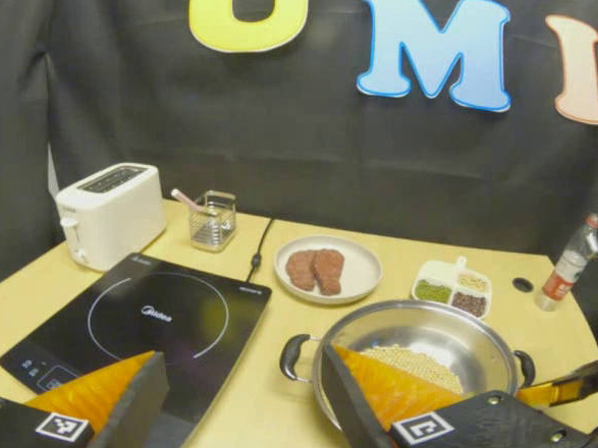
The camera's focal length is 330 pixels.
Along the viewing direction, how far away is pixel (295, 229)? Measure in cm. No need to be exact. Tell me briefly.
About 82cm from the camera.
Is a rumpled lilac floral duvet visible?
nope
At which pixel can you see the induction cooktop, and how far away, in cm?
(167, 316), 44cm
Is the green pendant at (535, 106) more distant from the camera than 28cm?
This photo doesn't show any green pendant.
